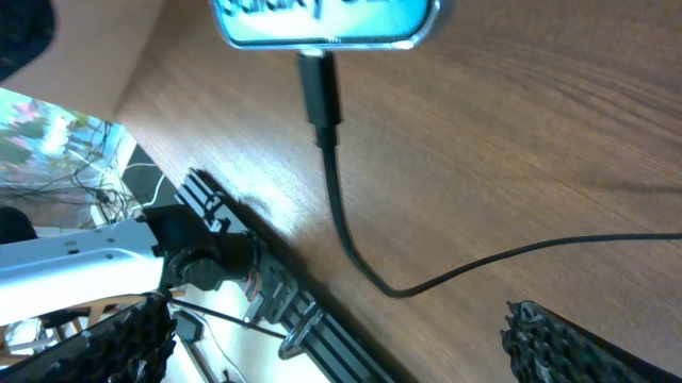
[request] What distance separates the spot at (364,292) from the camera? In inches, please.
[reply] Depth: 16.1 inches.
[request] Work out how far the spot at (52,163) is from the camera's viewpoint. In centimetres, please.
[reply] Around 217.3 centimetres.
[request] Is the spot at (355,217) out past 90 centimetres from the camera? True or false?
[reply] False
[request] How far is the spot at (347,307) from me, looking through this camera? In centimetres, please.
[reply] Close to 41.7 centimetres.
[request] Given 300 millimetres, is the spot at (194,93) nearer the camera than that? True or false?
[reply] False
